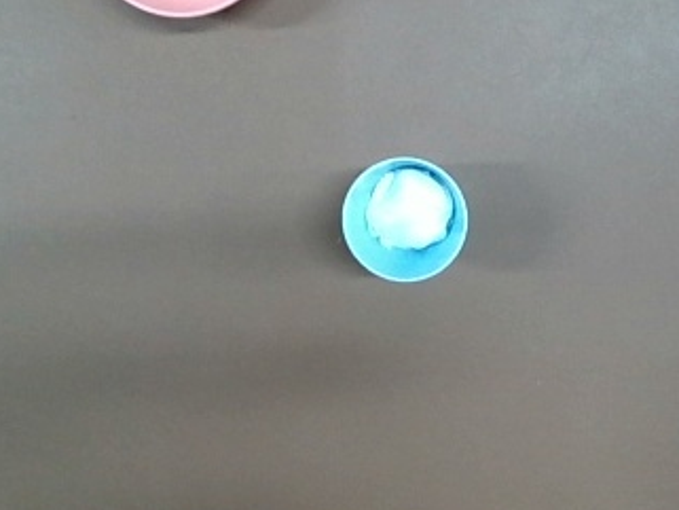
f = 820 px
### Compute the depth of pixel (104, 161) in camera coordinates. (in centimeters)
60.4 cm.

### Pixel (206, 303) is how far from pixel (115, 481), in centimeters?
16.2 cm.

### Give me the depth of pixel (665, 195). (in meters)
0.546 m.

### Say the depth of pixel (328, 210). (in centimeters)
58.6 cm.

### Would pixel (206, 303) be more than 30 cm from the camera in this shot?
Yes.

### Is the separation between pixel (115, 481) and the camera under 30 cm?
No.

